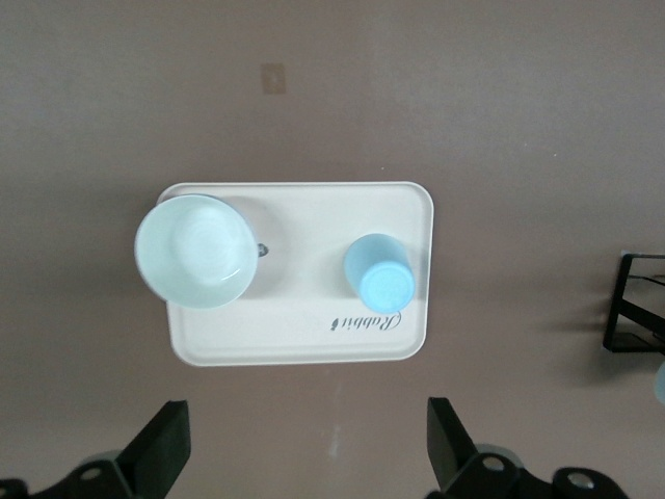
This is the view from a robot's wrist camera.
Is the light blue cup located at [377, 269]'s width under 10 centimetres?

Yes.

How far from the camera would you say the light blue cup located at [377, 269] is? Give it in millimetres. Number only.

389

